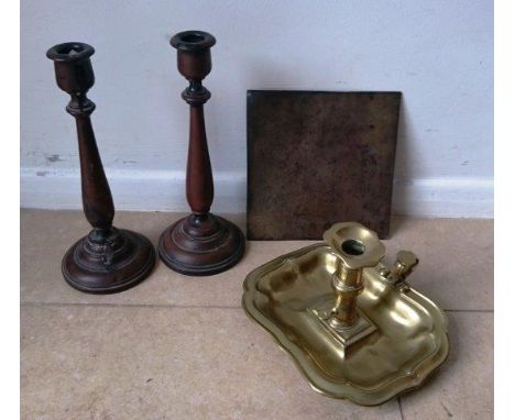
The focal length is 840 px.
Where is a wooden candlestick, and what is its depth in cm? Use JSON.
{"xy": [106, 240], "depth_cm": 81.0}
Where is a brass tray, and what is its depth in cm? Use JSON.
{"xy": [324, 351], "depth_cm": 74.0}
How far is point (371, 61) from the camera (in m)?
0.81
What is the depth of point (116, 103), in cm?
84.0
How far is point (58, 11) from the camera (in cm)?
78.9
